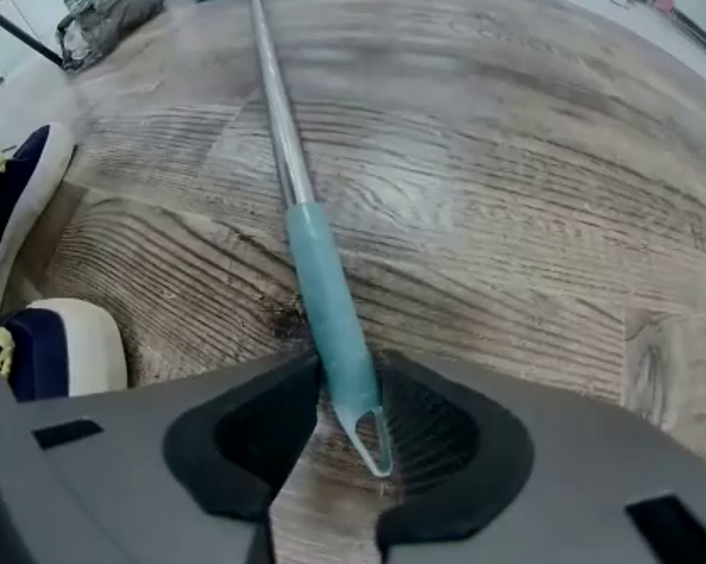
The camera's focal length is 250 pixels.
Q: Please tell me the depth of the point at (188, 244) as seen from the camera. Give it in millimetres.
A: Roughly 143 mm.
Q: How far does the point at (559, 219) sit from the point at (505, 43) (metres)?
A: The distance is about 0.220 m.
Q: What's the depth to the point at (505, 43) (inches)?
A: 6.8 in.
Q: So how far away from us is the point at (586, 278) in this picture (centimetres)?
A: The point at (586, 278) sits about 12.0 cm away.
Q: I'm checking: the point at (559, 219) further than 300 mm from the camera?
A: no
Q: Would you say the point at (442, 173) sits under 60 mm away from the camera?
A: no
